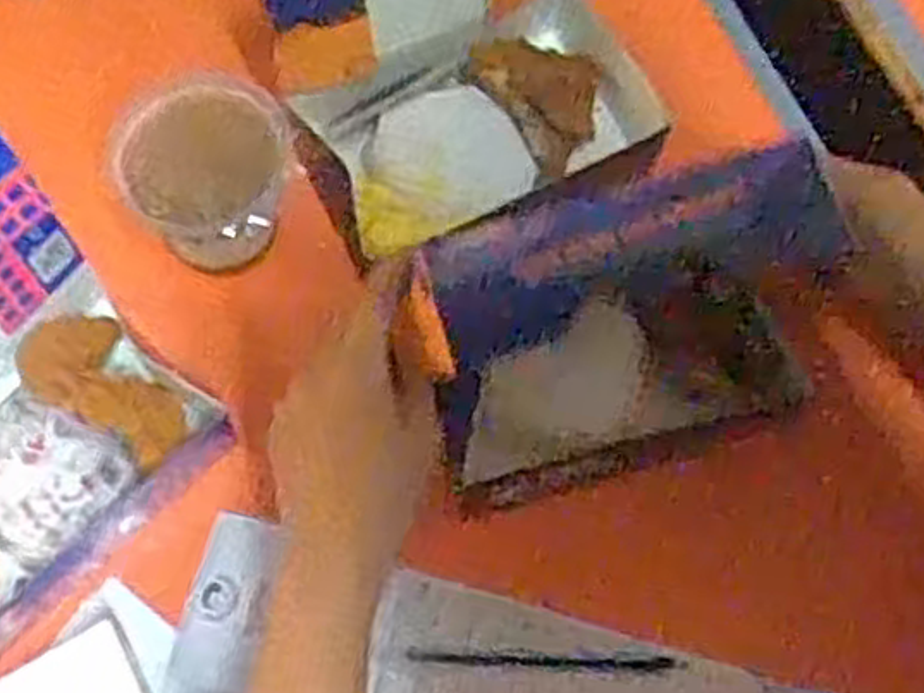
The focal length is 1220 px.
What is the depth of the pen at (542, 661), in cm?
57.4
